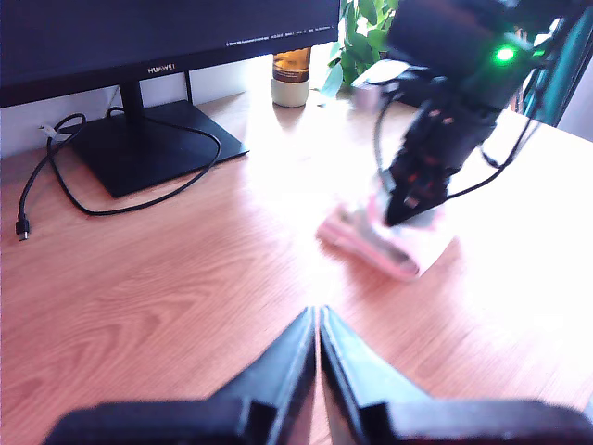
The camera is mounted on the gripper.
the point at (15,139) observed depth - 50 cm
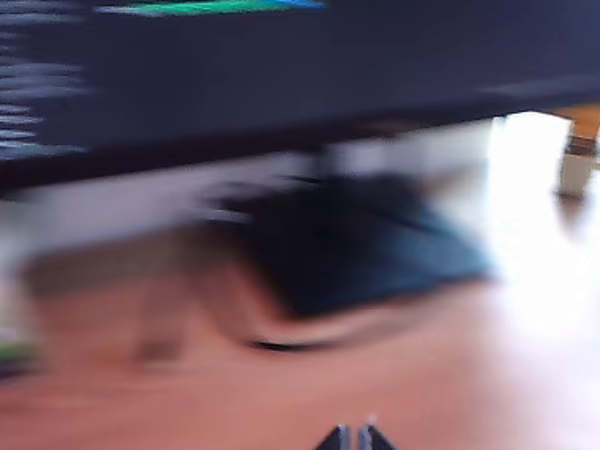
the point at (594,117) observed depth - 61 cm
